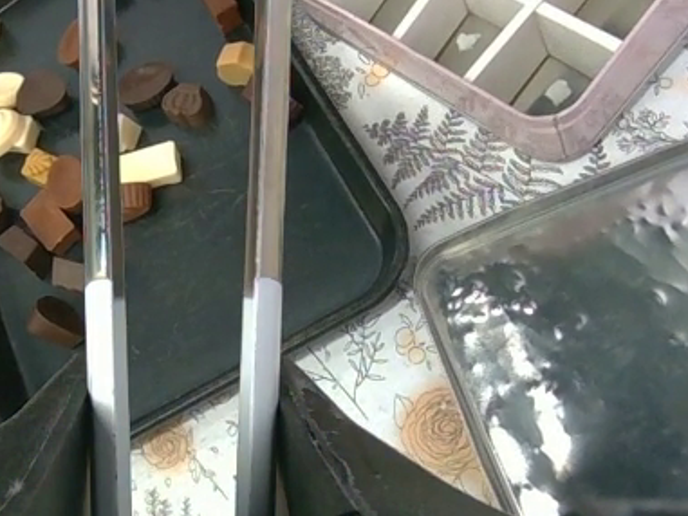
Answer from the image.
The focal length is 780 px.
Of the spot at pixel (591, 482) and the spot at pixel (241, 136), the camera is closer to the spot at pixel (591, 482).
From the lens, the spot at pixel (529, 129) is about 14.7 in away.
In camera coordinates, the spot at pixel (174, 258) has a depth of 16.9 in.
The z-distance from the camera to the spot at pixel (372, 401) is 15.1 in.
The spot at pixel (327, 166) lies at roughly 16.8 in from the camera.
